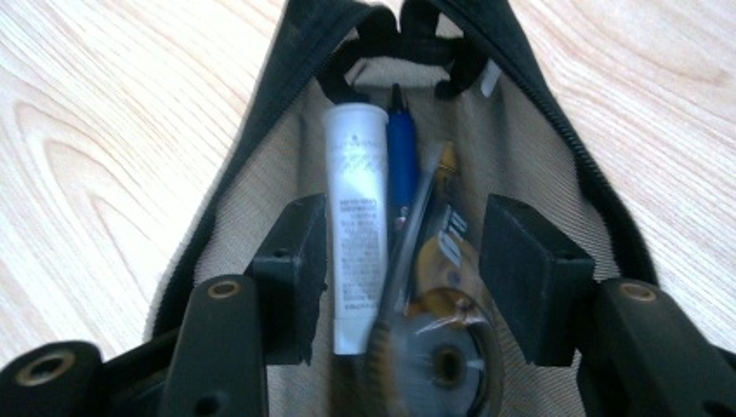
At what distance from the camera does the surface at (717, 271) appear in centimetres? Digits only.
14
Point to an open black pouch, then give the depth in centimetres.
(262, 131), 10 centimeters
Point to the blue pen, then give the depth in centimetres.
(400, 157), 15 centimeters
